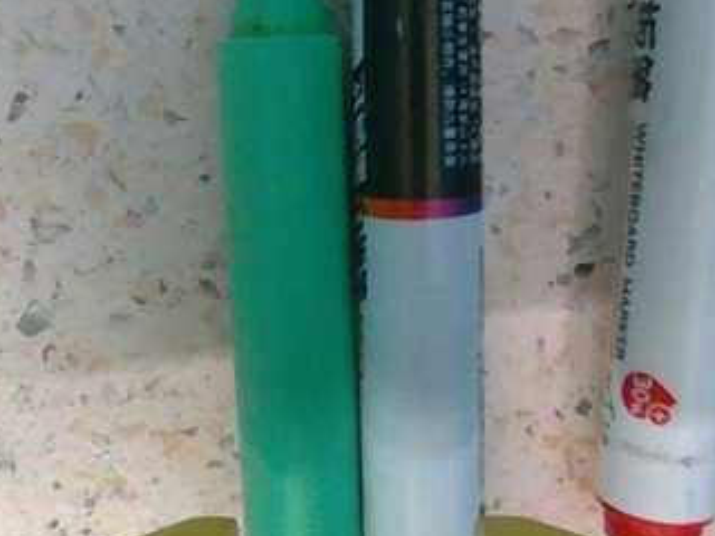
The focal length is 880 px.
Tell me how far into the scene the grey-and-black marker at pixel 421,362 sits, measured from the camera.

0.105 meters.

How far is the green marker at pixel 296,362 from where the picture was taken?

0.105 meters.

Depth estimate for pixel 530,383, please.

0.125 meters.

